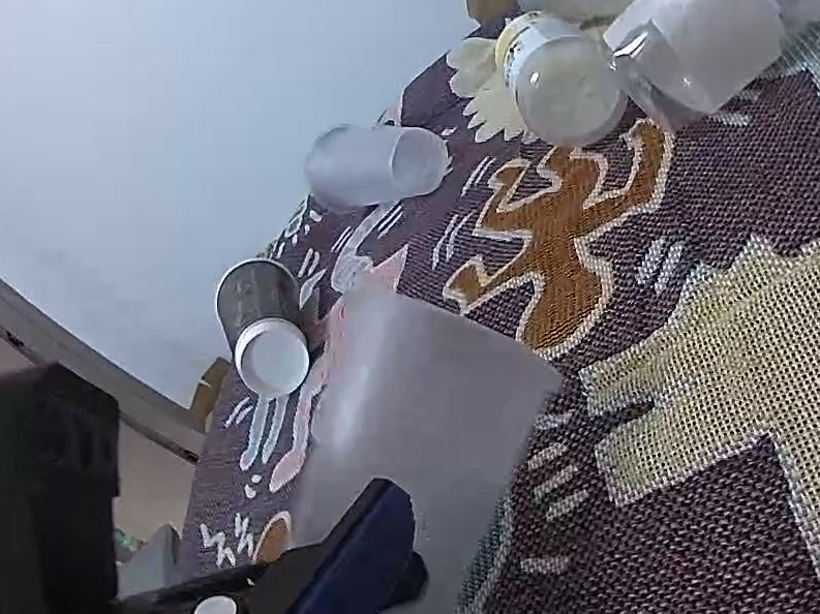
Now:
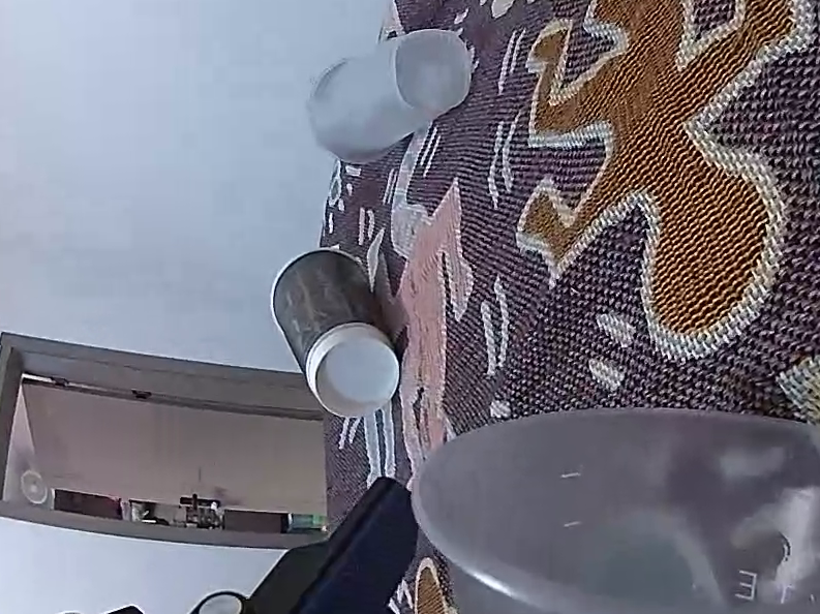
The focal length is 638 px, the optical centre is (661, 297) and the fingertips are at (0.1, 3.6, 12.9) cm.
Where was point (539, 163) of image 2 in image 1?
[475, 246]
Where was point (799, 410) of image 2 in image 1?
[586, 389]
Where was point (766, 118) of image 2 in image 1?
[619, 244]
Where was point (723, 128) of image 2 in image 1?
[595, 246]
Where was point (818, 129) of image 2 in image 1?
[642, 253]
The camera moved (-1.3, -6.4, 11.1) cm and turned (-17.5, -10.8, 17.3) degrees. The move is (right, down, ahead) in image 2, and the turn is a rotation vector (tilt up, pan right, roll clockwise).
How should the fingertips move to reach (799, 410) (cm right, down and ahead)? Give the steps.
In image 1: (586, 389)
Lens distortion: small
Without the rotation = (586, 389) rotated by (17.5, 10.8, -17.3) degrees = (707, 195)
Shift in y = 195 − 410 = -215 px
Pixels from centre = 195 − 297 = -102 px
Depth = (focal length × move down − pixels from centre × move ahead) ÷ shift = (638 × (-6.4) − (-102) × 11.1) ÷ (-215) = (-4083.2 − (-1132.2)) ÷ (-215) = -2951 ÷ (-215) = 13.7 cm
Right of the camera ≈ 3.1 cm
Down from the camera ≈ 2.5 cm
From the fingertips = (right, down, depth) − fingertips = (3.1, 2.5, 13.7) − (0.1, 3.6, 12.9) = (3.0, -1.1, 0.8) cm
Between the fingers? maybe
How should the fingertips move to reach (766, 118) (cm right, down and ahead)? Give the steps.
In image 1: (619, 244)
Lens distortion: too large to triangulate
Depth ≈ 16.1 cm
Right of the camera ≈ 2.8 cm
Down from the camera ≈ -4.7 cm
From the fingertips = (right, down, depth) − fingertips = (2.8, -4.7, 16.1) − (0.1, 3.6, 12.9) = (2.7, -8.3, 3.2) cm
Between the fingers? no
